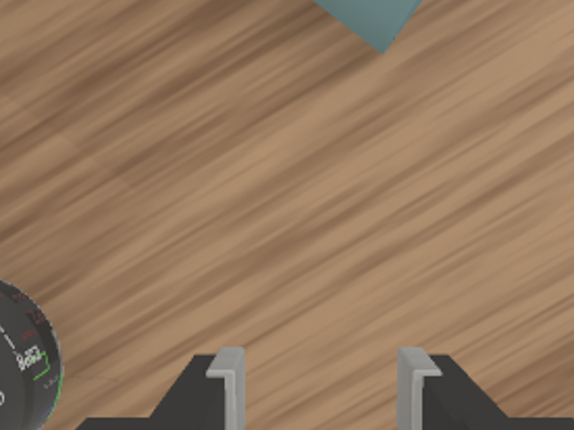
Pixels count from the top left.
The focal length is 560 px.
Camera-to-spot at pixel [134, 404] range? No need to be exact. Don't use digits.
twenty-two centimetres
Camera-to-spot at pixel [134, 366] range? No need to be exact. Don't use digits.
twenty-two centimetres
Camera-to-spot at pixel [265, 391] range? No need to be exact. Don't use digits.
twenty-one centimetres
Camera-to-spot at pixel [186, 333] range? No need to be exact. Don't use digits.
twenty-one centimetres
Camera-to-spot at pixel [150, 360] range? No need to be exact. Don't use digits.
twenty-one centimetres
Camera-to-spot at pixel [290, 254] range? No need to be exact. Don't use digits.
twenty-one centimetres
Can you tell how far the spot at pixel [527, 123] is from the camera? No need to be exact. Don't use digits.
twenty-one centimetres
